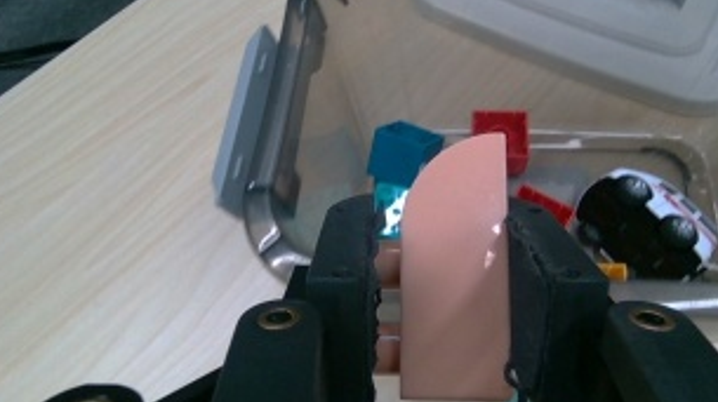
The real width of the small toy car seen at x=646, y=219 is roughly 4.4 cm.
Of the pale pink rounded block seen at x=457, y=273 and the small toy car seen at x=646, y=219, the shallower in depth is the pale pink rounded block.
